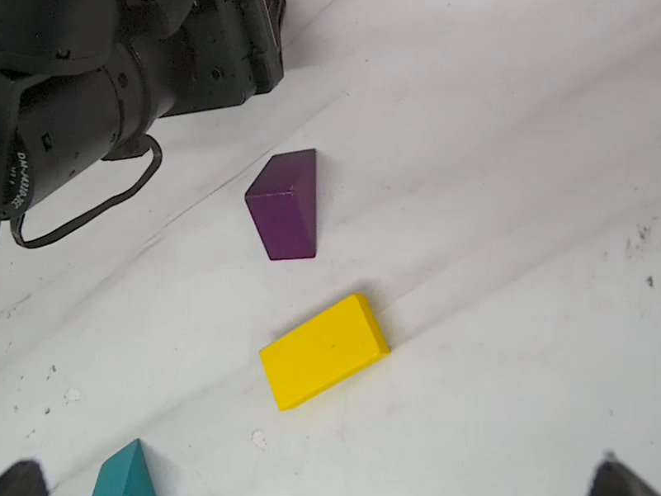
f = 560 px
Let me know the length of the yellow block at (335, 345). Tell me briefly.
Roughly 63 millimeters.
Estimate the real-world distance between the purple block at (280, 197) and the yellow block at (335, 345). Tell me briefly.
Roughly 74 millimeters in a straight line.
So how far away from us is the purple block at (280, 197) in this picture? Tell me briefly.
Depth: 286 millimeters.
